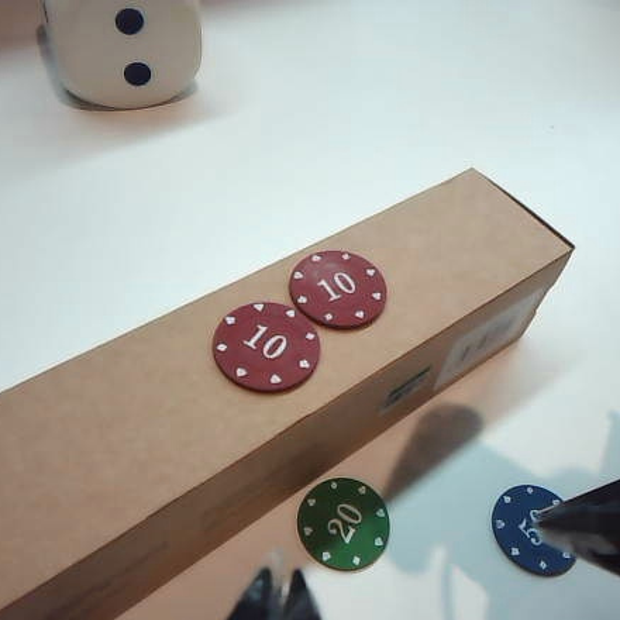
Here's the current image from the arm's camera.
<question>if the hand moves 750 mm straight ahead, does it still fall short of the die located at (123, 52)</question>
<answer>no</answer>
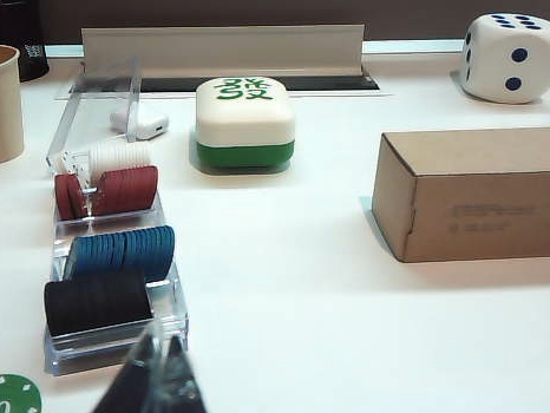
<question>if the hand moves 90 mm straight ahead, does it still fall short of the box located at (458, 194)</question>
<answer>yes</answer>
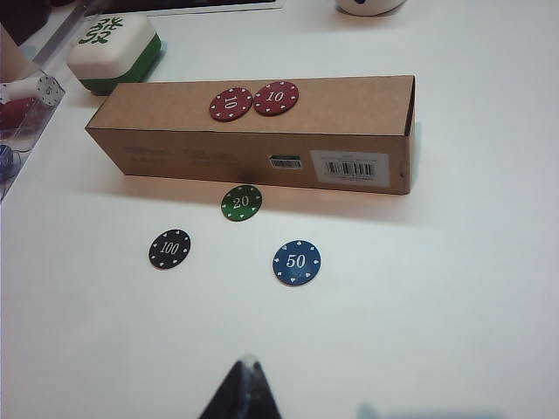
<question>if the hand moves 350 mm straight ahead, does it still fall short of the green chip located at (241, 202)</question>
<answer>no</answer>
